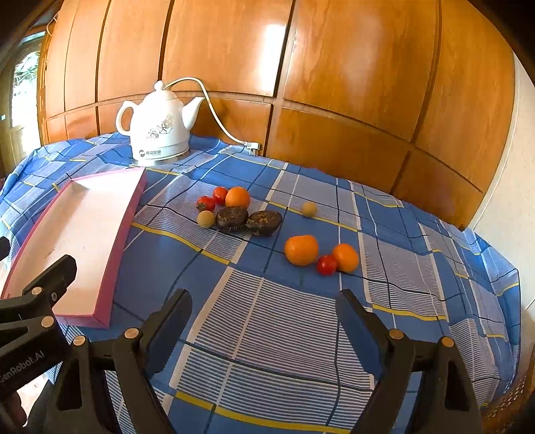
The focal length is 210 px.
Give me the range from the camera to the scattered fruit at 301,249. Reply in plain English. The scattered fruit at 301,249 appears at a camera distance of 23.5 centimetres.
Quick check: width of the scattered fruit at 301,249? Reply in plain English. The width of the scattered fruit at 301,249 is 4.1 centimetres.
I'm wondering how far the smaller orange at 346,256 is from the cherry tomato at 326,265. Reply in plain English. The straight-line distance between the cherry tomato at 326,265 and the smaller orange at 346,256 is 3.3 centimetres.
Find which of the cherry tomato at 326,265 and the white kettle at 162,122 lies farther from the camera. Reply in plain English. Of the cherry tomato at 326,265 and the white kettle at 162,122, the more remote from the camera is the white kettle.
